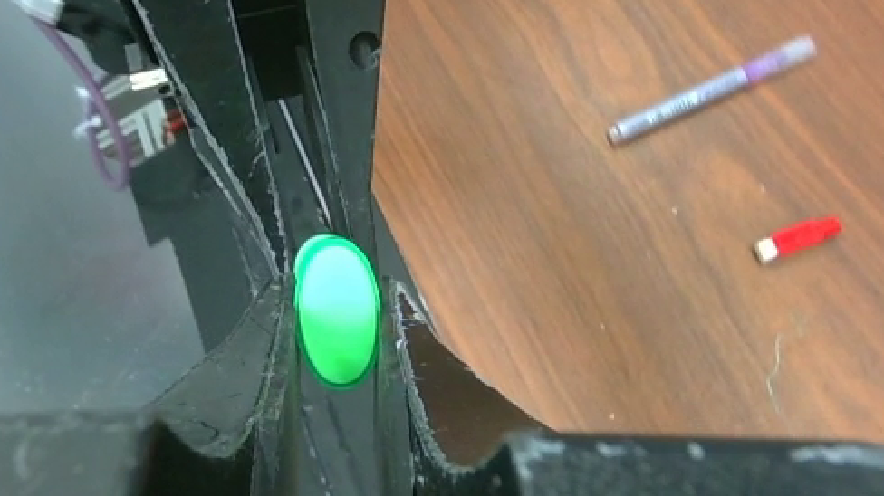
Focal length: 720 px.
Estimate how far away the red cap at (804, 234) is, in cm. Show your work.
Physical size ~ 4.5 cm
Edges: (756, 254), (839, 221)
Size in the image = sqrt((839 - 756)**2 + (254 - 221)**2) = 89 px
Distance = focal length * physical size / size in the image = 720 * 4.5 / 89 = 36.4 cm
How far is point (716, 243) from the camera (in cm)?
39.5
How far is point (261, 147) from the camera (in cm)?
18.0
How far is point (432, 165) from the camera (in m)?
0.47
